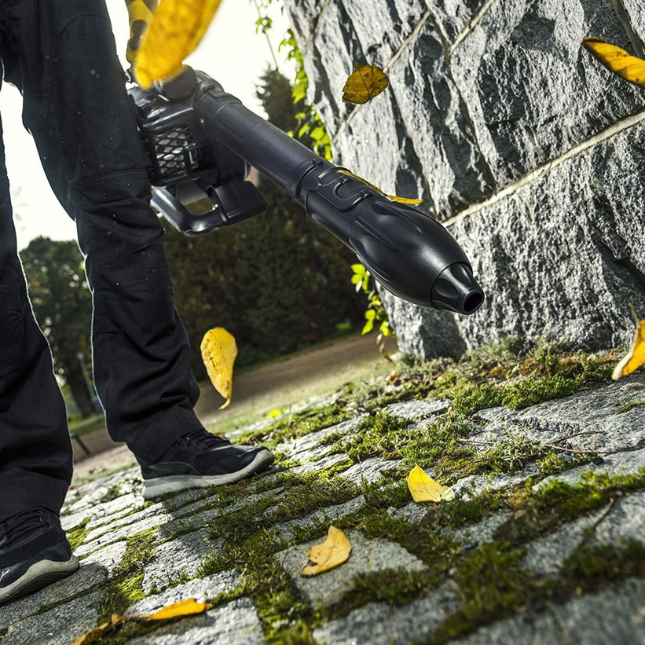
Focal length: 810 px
Query: Quick sanity check: the black sneaker near <201, 464> more than 1 m out from the camera?
1. No
2. Yes
Result: 2
Query: depth of the spot at <585, 324>
1. 2.2 m
2. 1.4 m
Result: 2
Query: How far into the scene is the spot at <259, 150>, counting from the camera?
1. 2.5 m
2. 1.4 m
3. 0.8 m
Result: 2
Query: Where along the depth axis is the spot at <510, 79>, counting from the camera?
1. 1.4 m
2. 0.7 m
Result: 1
Query: Depth estimate for the spot at <102, 223>, please.
1. 1.5 m
2. 0.5 m
3. 0.8 m
Result: 1
Query: Find the distance between the spot at <585, 324> and the black sneaker near <201, 464>.
1. 1.5 m
2. 0.7 m
Result: 2
Query: From the spot at <102, 223>, how far is the spot at <510, 79>?
1. 2.0 m
2. 0.5 m
3. 0.8 m
4. 1.3 m
Result: 3
